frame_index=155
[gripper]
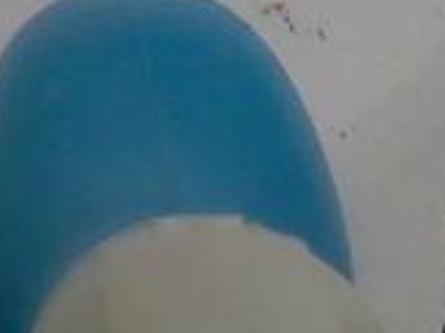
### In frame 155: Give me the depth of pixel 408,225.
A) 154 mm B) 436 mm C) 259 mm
C

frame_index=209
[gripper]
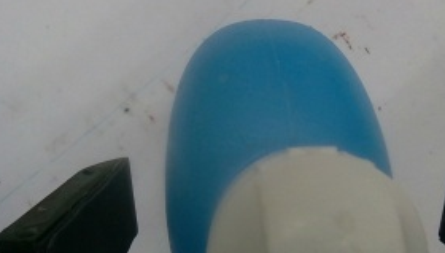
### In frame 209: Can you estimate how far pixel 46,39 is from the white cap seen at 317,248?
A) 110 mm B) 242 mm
B

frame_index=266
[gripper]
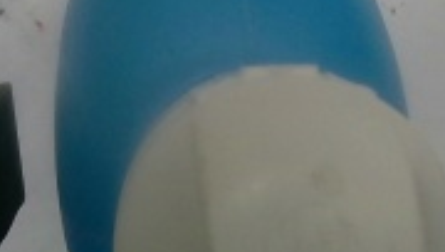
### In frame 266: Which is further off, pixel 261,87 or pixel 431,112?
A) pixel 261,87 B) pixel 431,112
B

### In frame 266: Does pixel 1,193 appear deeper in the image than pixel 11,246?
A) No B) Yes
A

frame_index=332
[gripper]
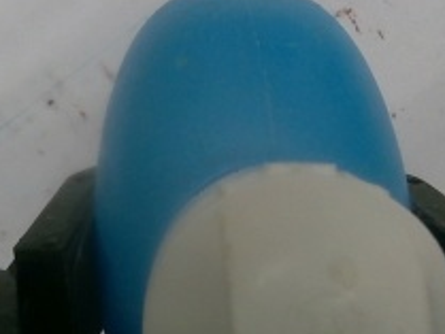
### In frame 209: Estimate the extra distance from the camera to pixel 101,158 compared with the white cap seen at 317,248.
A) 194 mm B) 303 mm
A

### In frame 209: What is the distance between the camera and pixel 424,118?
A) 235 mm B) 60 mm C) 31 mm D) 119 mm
A

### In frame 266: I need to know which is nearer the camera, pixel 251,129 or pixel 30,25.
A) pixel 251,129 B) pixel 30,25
A

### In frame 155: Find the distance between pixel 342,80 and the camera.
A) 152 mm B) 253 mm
B

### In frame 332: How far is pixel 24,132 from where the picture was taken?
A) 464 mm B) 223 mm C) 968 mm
B

